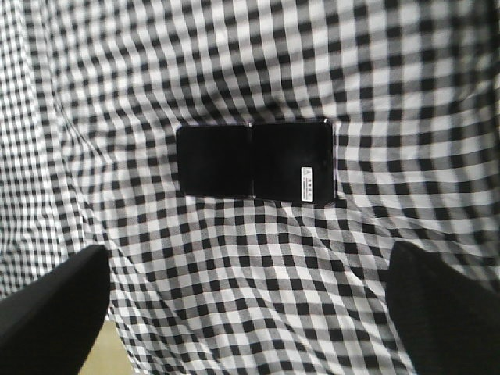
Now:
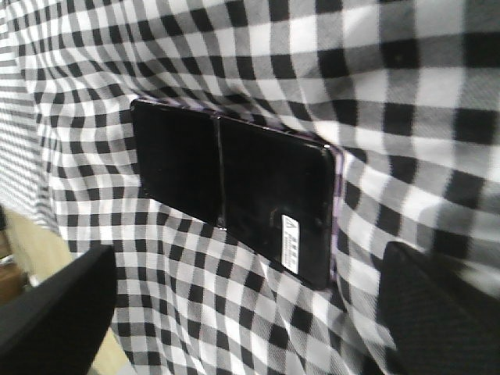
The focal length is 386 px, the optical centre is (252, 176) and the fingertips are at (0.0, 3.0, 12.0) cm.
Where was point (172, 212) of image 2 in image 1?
[206, 201]
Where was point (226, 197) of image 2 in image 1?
[255, 174]
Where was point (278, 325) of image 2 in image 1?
[305, 236]
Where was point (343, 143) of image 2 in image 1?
[338, 114]
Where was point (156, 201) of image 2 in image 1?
[193, 196]
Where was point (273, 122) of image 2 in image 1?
[290, 118]
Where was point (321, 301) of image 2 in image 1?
[329, 210]
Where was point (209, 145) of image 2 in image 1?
[242, 144]
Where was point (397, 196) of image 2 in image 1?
[367, 130]
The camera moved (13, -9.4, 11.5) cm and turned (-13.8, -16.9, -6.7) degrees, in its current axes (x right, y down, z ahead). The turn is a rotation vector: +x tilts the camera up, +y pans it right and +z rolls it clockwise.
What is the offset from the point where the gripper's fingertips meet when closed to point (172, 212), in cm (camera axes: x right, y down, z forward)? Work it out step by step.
Same point in image 1: (206, 201)
Lens distortion: small
Corrected for the turn = (206, 201) rotated by (13.8, 16.9, 6.7) degrees = (324, 108)
Parallax in x = 324 - 172 = 152 px
Pixels from centre = 324 - 252 = 72 px
Depth = (focal length · move right - pixels from centre · move ahead) / parallax = (386 · 13 - 72 · 11.5) / 152 = (5018 - 828) / 152 = 4190 / 152 = 27.6 cm
Right of the camera = (x - centre x) · depth / focal length = (172 - 252) · 27.6 / 386 = -5.7 cm
Down from the camera = (y - centre y) · depth / focal length = (212 - 176) · 27.6 / 386 = 2.6 cm
Offset = (right, down, depth) - fingertips = (-5.7, 2.6, 27.6) - (0.0, 3.0, 12.0) = (-5.7, -0.4, 15.6) cm
Would the fingertips close on that exact spot? no
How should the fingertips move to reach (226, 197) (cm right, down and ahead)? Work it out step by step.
Same point in image 1: (255, 174)
Lens distortion: small
Corrected for the turn = (255, 174) rotated by (13.8, 16.9, 6.7) degrees = (381, 84)
Parallax in x = 381 - 226 = 155 px
Pixels from centre = 381 - 252 = 129 px
Depth = (focal length · move right - pixels from centre · move ahead) / parallax = (386 · 13 - 129 · 11.5) / 155 = (5018 - 1483.5) / 155 = 3534.5 / 155 = 22.8 cm
Right of the camera = (x - centre x) · depth / focal length = (226 - 252) · 22.8 / 386 = -1.5 cm
Down from the camera = (y - centre y) · depth / focal length = (197 - 176) · 22.8 / 386 = 1.2 cm
Offset = (right, down, depth) - fingertips = (-1.5, 1.2, 22.8) - (0.0, 3.0, 12.0) = (-1.5, -1.8, 10.8) cm
Would the fingertips close on that exact spot? no
